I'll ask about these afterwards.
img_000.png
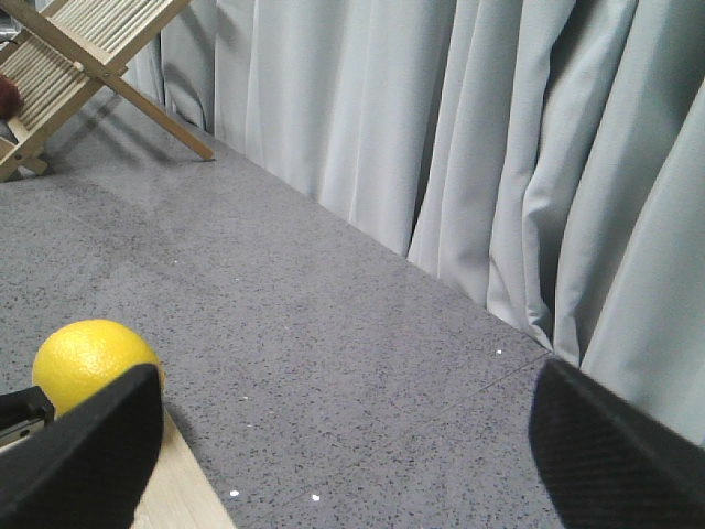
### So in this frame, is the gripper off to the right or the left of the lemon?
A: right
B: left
A: right

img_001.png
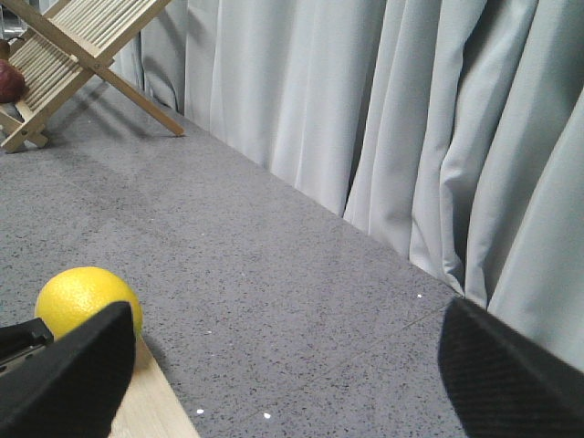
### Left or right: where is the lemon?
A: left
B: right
A: left

